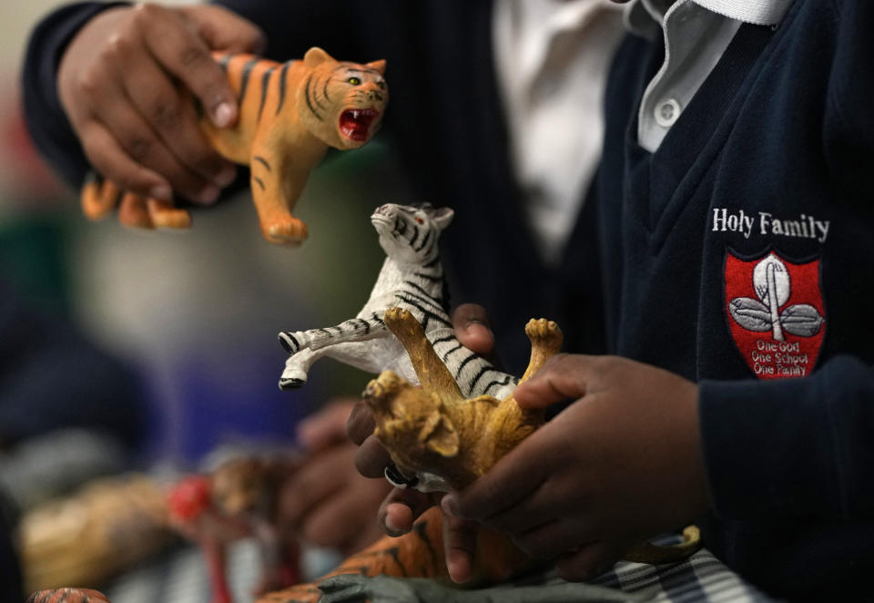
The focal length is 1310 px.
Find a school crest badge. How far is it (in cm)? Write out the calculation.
Location: (775, 313)
Edges: (758, 257), (794, 376)
Size in the image = √((794 − 758)² + (376 − 257)²) = 124 px
Real size ≈ 5.8 cm
Distance from the camera = focal length × real size ÷ size in the image = 1310 × 5.8 ÷ 124 = 61.3 cm
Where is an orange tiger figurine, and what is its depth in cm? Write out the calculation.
Location: (272, 137)
Edges: (89, 217), (384, 69)
Size in the image = √((384 − 89)² + (217 − 69)²) = 330 px
Real size ≈ 15.5 cm
Distance from the camera = focal length × real size ÷ size in the image = 1310 × 15.5 ÷ 330 = 61.5 cm
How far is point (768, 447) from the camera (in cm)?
52.2
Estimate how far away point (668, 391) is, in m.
0.532
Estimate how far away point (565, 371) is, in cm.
53.9
